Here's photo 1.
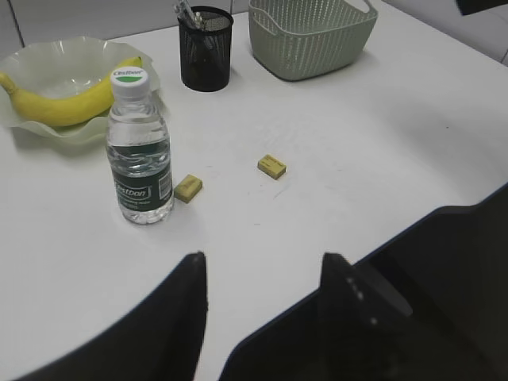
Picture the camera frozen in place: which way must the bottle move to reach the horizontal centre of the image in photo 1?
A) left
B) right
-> B)
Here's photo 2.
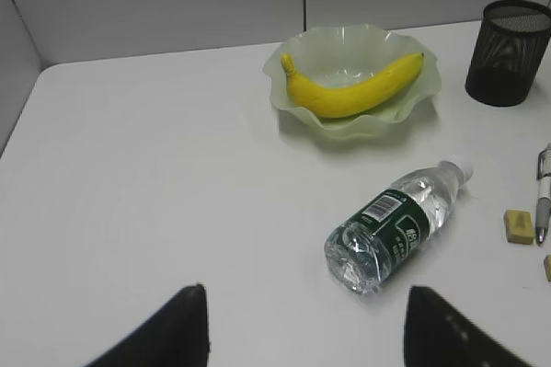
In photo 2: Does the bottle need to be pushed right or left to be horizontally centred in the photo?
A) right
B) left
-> B)
